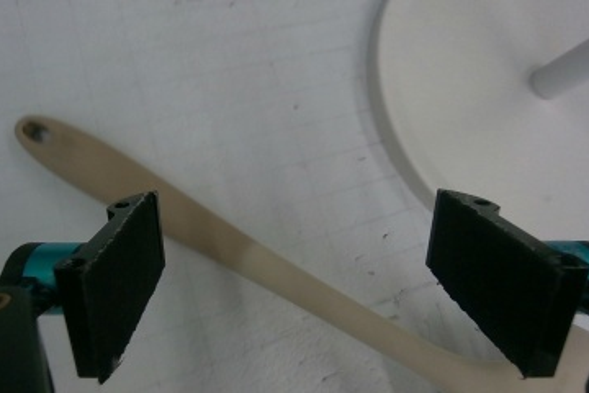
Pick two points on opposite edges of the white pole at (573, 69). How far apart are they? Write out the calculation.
Real size: about 1.6 cm
Edge pixels: (565, 54), (581, 81)
Apparent size = sqrt((581 - 565)^2 + (81 - 54)^2) = 31 px
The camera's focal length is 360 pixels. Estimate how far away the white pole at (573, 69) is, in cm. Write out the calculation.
Distance = focal length * real size / apparent size = 360 * 1.6 / 31 = 18.6 cm
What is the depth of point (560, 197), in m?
0.180
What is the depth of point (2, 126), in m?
0.160
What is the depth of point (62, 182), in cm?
15.9
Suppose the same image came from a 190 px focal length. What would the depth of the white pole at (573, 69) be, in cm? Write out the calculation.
Distance = focal length * real size / apparent size = 190 * 1.6 / 31 = 9.8 cm
